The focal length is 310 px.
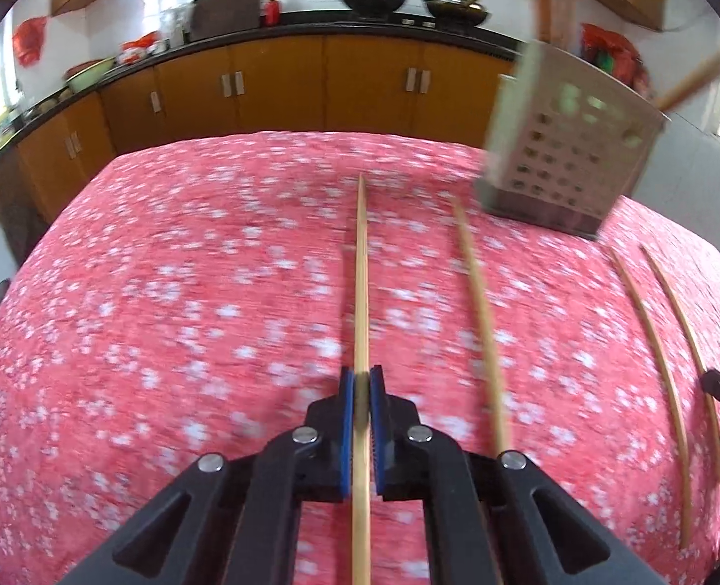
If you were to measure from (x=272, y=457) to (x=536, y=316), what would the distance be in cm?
16.2

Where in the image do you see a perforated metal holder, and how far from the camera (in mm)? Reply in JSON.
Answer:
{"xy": [565, 151], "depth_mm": 169}

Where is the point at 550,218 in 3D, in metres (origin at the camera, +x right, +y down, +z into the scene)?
(0.161, -0.064, 0.216)

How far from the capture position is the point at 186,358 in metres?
0.131

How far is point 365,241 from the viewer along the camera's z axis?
18.6 centimetres

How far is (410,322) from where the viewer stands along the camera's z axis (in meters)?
0.154

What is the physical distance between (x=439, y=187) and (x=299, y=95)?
115.9 centimetres

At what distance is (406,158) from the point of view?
10.75 inches

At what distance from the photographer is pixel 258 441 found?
0.110m

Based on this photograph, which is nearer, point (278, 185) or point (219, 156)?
point (278, 185)

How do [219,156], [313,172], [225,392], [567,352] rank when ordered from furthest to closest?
1. [219,156]
2. [313,172]
3. [567,352]
4. [225,392]

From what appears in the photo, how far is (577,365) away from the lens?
0.139 metres

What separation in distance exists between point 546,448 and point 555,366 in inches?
1.89

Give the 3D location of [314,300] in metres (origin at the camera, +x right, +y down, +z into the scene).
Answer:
(-0.024, 0.004, 0.159)

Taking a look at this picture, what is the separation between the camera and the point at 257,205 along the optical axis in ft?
0.697

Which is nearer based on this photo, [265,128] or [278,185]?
[278,185]

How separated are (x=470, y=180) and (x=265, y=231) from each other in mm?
189

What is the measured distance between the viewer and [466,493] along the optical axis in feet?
0.167

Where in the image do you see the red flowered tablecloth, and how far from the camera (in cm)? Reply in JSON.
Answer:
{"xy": [163, 300], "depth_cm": 15.2}
